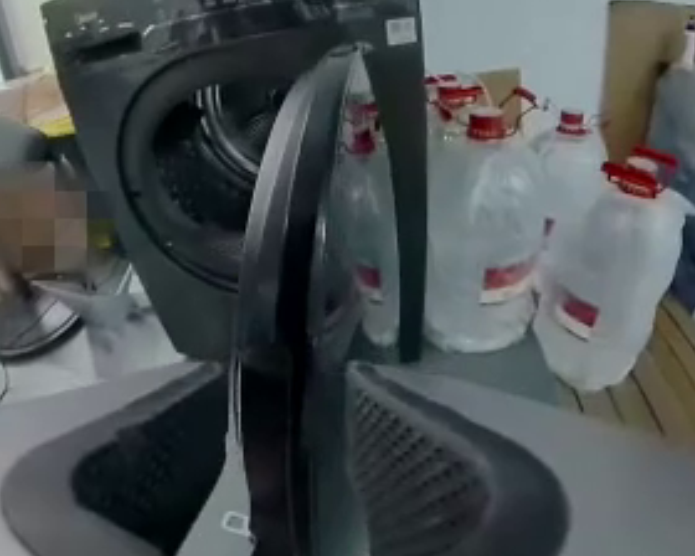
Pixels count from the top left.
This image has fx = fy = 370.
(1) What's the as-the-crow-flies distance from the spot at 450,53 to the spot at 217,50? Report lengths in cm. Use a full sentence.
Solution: As the crow flies, the spot at 450,53 to the spot at 217,50 is 98.7 cm.
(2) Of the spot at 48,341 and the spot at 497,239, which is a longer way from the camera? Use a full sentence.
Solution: Checking the spot at 48,341 against the spot at 497,239, the farther from the camera turns out to be the spot at 48,341.
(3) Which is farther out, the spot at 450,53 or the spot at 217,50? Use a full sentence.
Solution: Of the spot at 450,53 and the spot at 217,50, the camera is farther from the spot at 450,53.
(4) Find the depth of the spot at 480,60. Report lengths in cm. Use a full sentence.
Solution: Seen from the camera, the spot at 480,60 lies at a depth of 114.1 cm.
